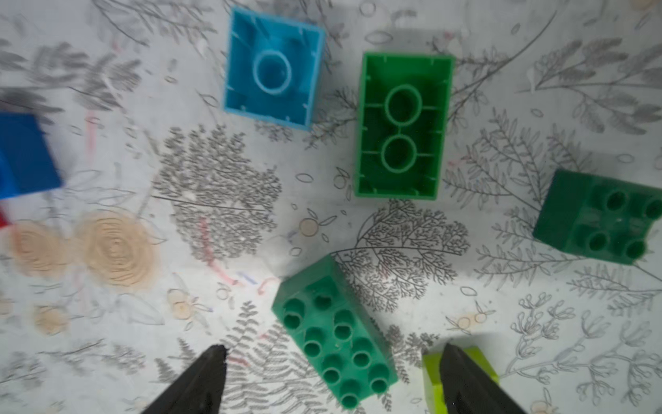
The distance from the camera to the dark green oblong brick at (333,333) is 4.7 in.
The distance from the camera to pixel (343,275) is 5.3 in.
Looking through the camera, pixel (77,287) is about 5.5 in away.
The camera is separated from pixel (100,375) by 6.0 in.
Pixel (416,366) and pixel (100,375) are 7.1 in apart.
